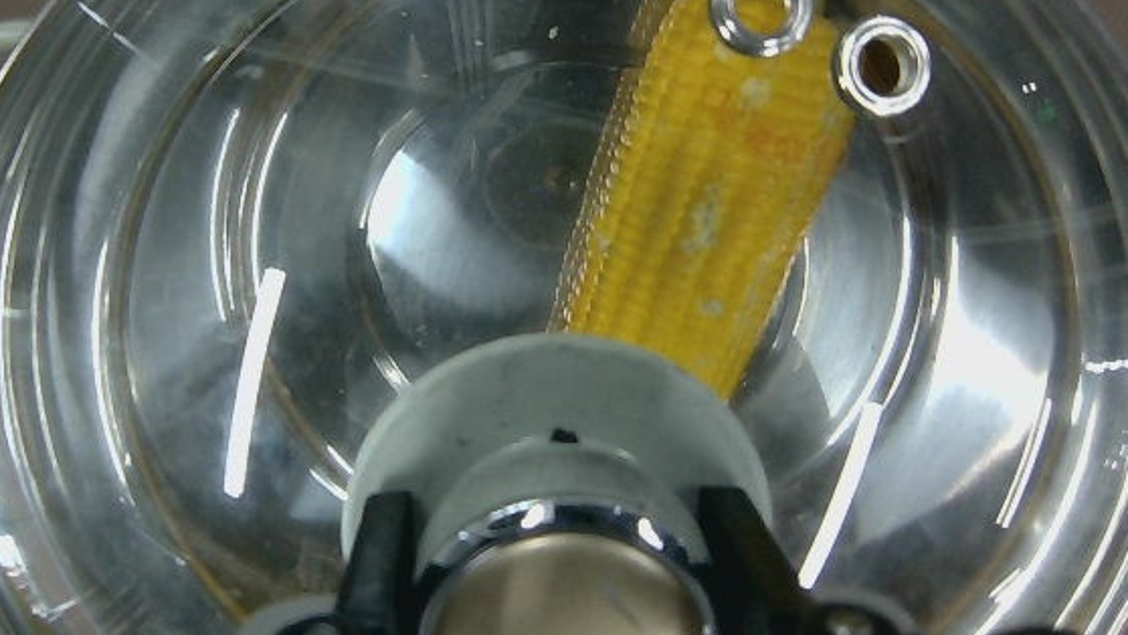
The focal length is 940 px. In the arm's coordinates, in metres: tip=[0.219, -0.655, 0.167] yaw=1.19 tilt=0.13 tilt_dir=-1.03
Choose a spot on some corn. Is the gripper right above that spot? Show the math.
Corn: at (720, 148)
Going straight down, the gripper lands at: (559, 311)
Error right in the picture ≈ 0.037 m
Error up in the picture ≈ 0.055 m
Picture right, in the arm's axes = (cos(yaw), sin(yaw)) = (cos(1.19), sin(1.19)) = (0.372, 0.928)
Picture up, in the arm's axes = (-sin(yaw), cos(yaw)) = (-0.928, 0.372)
Move = error right * picture right + error up * picture up = 0.037 * (0.372, 0.928) + 0.055 * (-0.928, 0.372) = (-0.037, 0.055) m
Target = tip + move = (0.219, -0.655) + (-0.037, 0.055) = (0.182, -0.600) m
Distance to move = sqrt((-0.037)^2 + 0.055^2) = 0.066 m
Lined up (within 0.02 m)? 0.066 >= 0.02, so no
